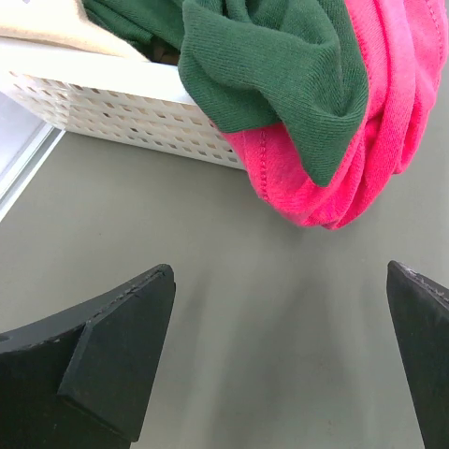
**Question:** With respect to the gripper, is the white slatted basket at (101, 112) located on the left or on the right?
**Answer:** From what I can see, left.

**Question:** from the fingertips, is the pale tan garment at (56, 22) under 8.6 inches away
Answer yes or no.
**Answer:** Yes

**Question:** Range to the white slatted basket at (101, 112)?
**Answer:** The camera is 8.0 inches from the white slatted basket at (101, 112).

